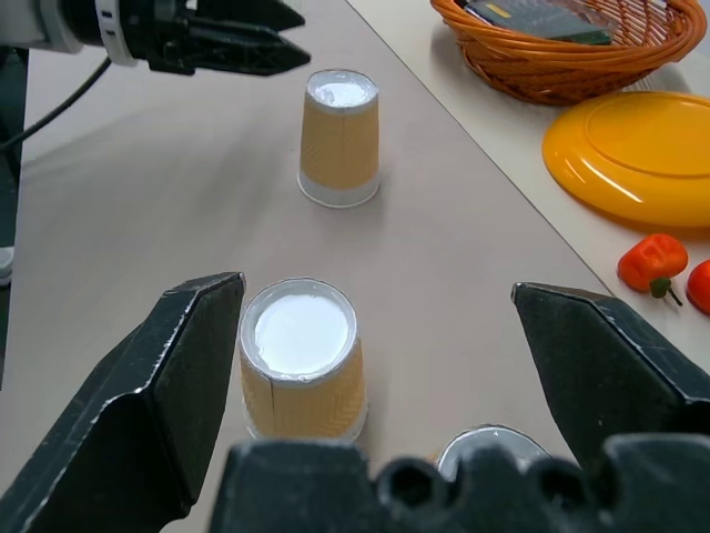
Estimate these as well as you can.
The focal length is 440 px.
<question>Depth to the tan tabletop at x=176, y=188, please. Give it in cm.</question>
<answer>about 35.1 centimeters</answer>
<question>Tell me how far into the scene the spot at pixel x=368, y=97 sits, measured from the camera. Give it in cm.</question>
<answer>about 30.4 centimeters</answer>
<question>Would you say the spot at pixel x=170, y=170 sits under 25 centimeters away from the camera? (yes/no)</question>
<answer>no</answer>
